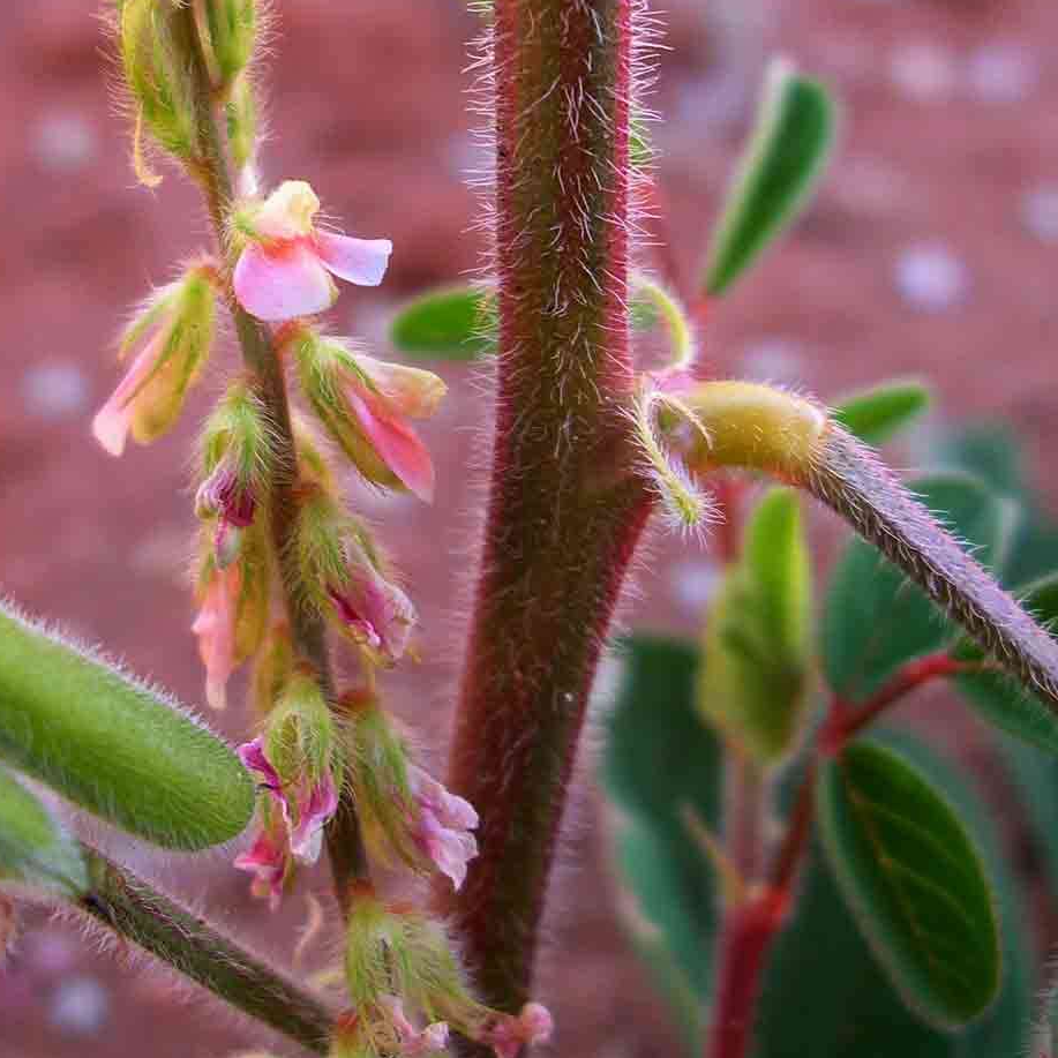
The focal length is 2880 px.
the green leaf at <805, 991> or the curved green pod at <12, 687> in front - The curved green pod
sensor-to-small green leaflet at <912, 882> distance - 11.4cm
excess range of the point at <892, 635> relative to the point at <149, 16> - 3.0cm
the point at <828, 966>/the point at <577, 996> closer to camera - The point at <828, 966>
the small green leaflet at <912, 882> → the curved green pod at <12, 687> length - 4.3cm
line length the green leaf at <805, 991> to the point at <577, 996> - 3.6cm
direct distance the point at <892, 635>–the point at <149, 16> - 4.8cm
